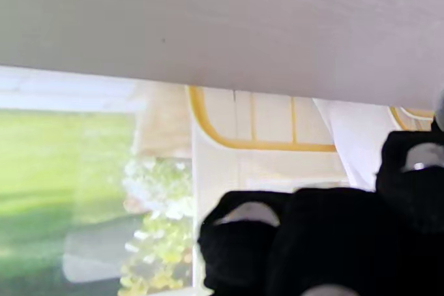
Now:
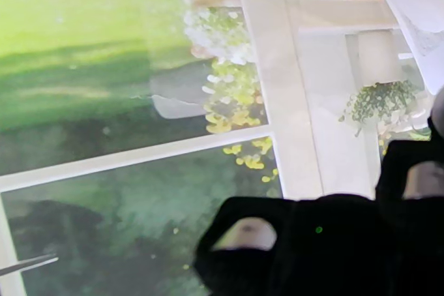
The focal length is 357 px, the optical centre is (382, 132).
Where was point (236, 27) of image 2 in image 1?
[181, 178]
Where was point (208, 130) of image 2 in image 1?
out of view
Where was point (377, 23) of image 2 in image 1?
[327, 176]
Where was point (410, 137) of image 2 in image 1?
hidden
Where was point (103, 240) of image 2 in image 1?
out of view
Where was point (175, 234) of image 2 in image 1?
out of view
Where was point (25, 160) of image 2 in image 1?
out of view
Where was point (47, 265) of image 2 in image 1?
out of view
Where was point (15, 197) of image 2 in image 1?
out of view
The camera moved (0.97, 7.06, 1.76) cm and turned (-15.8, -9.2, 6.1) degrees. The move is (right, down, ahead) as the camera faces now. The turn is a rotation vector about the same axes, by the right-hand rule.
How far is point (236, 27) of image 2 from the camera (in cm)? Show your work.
In image 1: (181, 178)
Lens distortion: small
With the camera's turn undone = (181, 178) rotated by (15.8, 9.2, -6.1) degrees = (252, 96)
Disparity in y = 96 - 27 = 69 px
Pixels from centre = 96 - 132 = -36 px
Depth = (focal length * move down - pixels from centre * move ahead) / disparity = (357 * 7.06 - (-36) * 1.76) / 69 = (2520.42 - (-63.36)) / 69 = 2583.78 / 69 = 37.4 cm
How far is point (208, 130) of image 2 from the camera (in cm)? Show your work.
In image 1: out of view, so can't triangulate
Depth by eye ~ 35.1 cm
